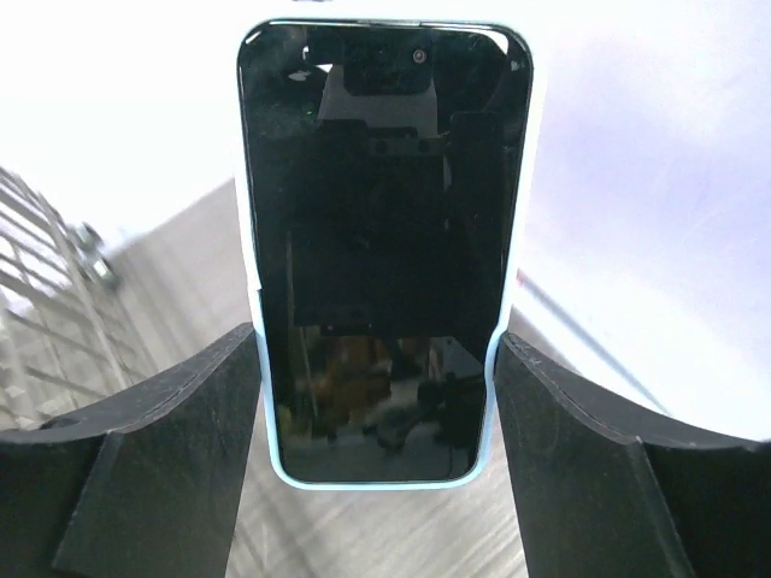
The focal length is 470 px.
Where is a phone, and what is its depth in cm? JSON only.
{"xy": [389, 129], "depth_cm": 11.4}
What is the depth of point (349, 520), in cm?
30.6
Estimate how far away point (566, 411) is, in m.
0.088
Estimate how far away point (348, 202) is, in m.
0.122
